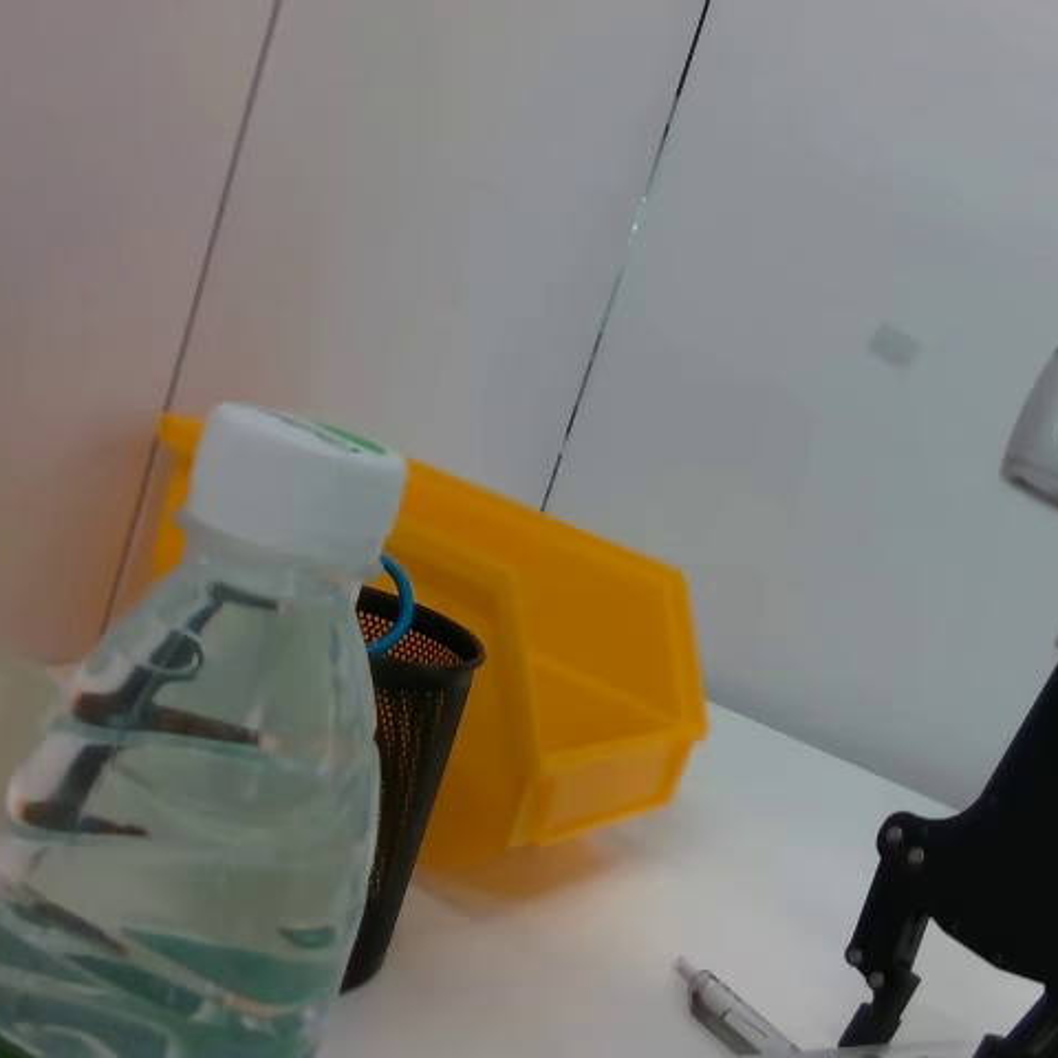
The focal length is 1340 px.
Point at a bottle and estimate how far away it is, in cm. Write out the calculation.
Pixel: (195, 772)
Endpoints: (50, 717), (378, 811)
Apparent size = sqrt((378 - 50)**2 + (811 - 717)**2) = 341 px
Physical size ~ 5.4 cm
Depth = focal length * physical size / apparent size = 1340 * 5.4 / 341 = 21.2 cm
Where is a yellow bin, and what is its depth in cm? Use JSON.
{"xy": [569, 686], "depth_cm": 59.2}
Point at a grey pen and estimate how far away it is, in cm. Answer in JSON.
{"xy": [726, 1012], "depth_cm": 44.8}
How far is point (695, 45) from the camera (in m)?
0.925
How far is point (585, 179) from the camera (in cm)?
85.9
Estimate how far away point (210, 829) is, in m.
0.201
